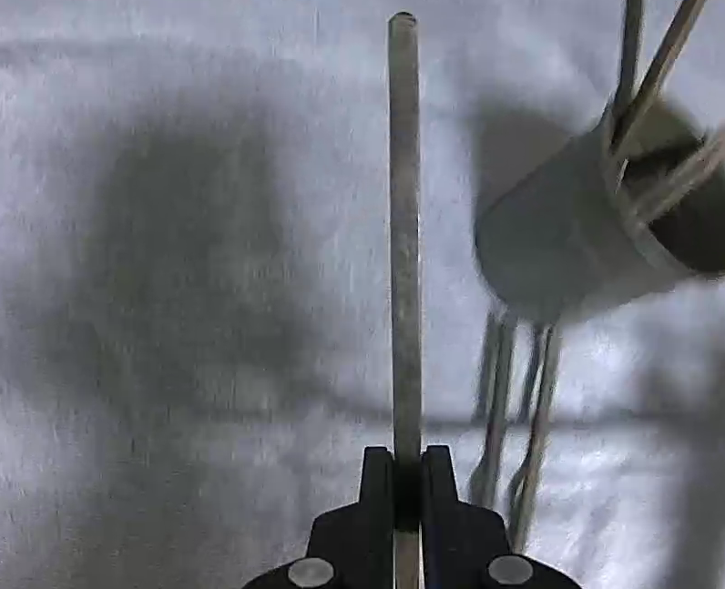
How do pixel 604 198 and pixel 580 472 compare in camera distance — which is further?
pixel 580 472

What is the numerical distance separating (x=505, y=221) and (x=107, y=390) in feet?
0.621

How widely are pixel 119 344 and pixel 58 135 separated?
0.106m

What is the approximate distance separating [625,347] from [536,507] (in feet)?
0.353

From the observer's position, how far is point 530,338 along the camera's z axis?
27.2 centimetres

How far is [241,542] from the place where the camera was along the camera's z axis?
0.691ft

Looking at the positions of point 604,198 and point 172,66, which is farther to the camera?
point 172,66

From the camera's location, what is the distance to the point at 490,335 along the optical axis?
0.879 feet

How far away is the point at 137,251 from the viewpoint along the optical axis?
228mm

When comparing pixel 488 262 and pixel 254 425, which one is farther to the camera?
pixel 488 262

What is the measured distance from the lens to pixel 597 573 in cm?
25.4

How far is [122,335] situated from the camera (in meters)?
0.217

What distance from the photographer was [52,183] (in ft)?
0.729

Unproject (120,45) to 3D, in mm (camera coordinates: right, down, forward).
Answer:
(-126, -129, 248)

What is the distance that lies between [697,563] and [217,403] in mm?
303

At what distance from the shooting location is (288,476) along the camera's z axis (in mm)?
224

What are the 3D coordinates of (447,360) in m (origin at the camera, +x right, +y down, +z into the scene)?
(0.040, 0.031, 0.258)

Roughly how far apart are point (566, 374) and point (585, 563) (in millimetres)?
103

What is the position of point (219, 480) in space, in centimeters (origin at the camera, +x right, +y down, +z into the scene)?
(-6.0, 7.5, 21.5)

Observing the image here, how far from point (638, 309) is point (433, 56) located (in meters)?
0.191

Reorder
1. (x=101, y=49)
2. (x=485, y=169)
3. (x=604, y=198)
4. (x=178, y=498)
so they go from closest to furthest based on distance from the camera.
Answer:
(x=604, y=198)
(x=178, y=498)
(x=101, y=49)
(x=485, y=169)

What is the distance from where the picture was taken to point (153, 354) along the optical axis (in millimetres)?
220

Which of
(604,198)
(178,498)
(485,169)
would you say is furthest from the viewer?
(485,169)
